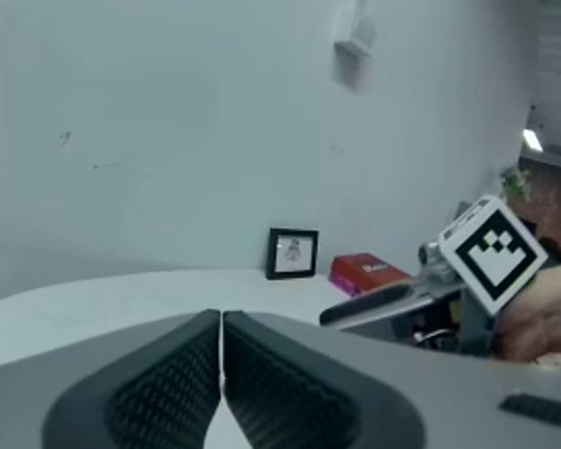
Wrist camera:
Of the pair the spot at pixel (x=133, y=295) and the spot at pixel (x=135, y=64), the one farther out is the spot at pixel (x=133, y=295).
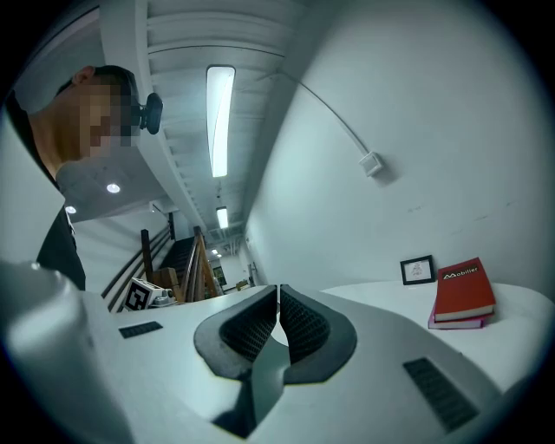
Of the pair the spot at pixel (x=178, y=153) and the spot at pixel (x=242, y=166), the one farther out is the spot at pixel (x=242, y=166).
